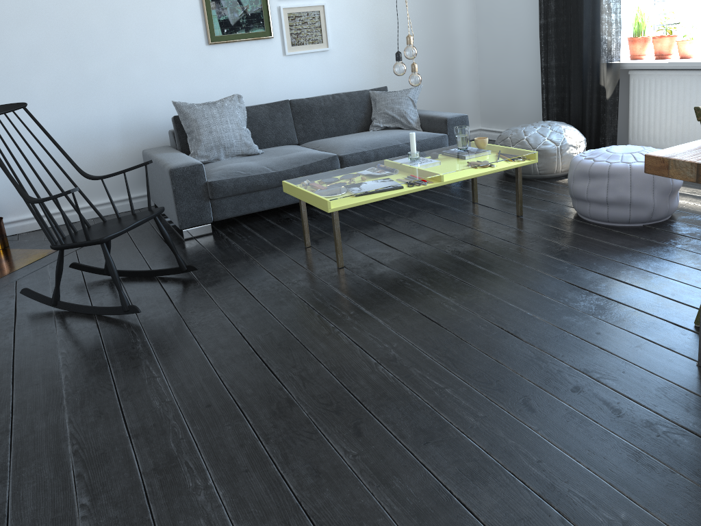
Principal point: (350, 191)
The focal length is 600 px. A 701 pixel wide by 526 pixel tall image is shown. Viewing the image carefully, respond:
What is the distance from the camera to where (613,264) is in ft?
9.44

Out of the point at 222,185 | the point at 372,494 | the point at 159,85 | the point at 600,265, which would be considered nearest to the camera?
the point at 372,494

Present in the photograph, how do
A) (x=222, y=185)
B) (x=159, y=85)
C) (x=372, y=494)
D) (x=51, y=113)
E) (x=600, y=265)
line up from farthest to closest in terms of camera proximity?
(x=159, y=85) → (x=51, y=113) → (x=222, y=185) → (x=600, y=265) → (x=372, y=494)

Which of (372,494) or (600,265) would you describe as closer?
(372,494)

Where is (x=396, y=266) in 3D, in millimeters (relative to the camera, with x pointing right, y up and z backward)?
(238, -390, -3110)

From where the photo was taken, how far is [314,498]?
1.60 metres

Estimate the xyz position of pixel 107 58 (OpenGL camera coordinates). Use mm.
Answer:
(-1830, 999, -4545)

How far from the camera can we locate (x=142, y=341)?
8.44 ft

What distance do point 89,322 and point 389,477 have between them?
178cm

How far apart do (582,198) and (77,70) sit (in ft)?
11.9

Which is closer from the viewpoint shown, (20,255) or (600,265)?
(600,265)

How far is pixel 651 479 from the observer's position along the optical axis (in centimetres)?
154

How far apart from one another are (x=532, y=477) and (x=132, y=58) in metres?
4.12

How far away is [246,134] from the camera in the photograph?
14.5ft

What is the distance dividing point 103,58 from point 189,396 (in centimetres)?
322

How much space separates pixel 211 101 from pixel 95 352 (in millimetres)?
2439

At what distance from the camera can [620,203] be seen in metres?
3.30

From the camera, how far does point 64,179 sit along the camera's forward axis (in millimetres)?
4550

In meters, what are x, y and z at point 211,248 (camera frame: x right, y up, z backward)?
(-0.85, -0.35, -3.68)

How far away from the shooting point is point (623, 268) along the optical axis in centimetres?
282

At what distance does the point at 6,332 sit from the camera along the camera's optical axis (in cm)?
280

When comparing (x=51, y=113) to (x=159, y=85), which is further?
(x=159, y=85)

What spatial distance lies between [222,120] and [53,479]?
2942 mm
